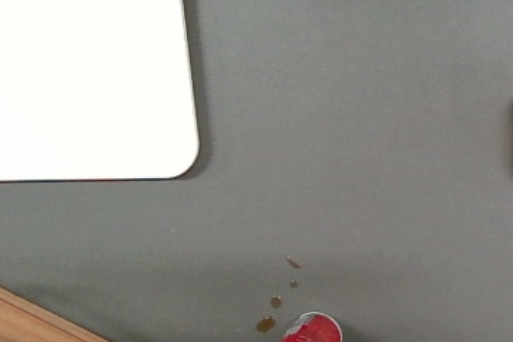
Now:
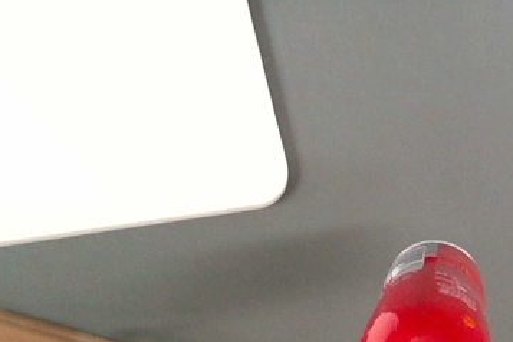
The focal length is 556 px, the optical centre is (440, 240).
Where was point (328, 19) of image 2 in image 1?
[252, 14]
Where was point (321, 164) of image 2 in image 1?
[231, 147]
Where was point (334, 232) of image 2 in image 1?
[236, 215]
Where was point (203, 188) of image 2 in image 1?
[121, 156]
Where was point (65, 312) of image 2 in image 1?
out of view
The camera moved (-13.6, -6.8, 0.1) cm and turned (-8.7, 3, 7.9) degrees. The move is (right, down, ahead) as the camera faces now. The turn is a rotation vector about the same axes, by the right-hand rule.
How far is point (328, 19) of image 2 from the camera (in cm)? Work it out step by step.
Same point in image 1: (252, 14)
Lens distortion: small
Without the rotation = (252, 14) rotated by (8.7, -3, -7.9) degrees = (165, -64)
Disparity in x = 165 − 328 = -163 px
Pixels from centre = 165 − 440 = -275 px
Depth = (focal length × move right − pixels from centre × move ahead) / disparity = (556 × (-13.6) − (-275) × 0.1) / (-163) = (-7561.6 − (-27.5)) / (-163) = -7534.1 / (-163) = 46.2 cm
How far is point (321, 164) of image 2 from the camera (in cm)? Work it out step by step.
Same point in image 1: (231, 147)
Lens distortion: small
Without the rotation = (231, 147) rotated by (8.7, -3, -7.9) degrees = (172, 88)
Disparity in x = 172 − 321 = -149 px
Pixels from centre = 172 − 440 = -268 px
Depth = (focal length × move right − pixels from centre × move ahead) / disparity = (556 × (-13.6) − (-268) × 0.1) / (-149) = (-7561.6 − (-26.8)) / (-149) = -7534.8 / (-149) = 50.6 cm
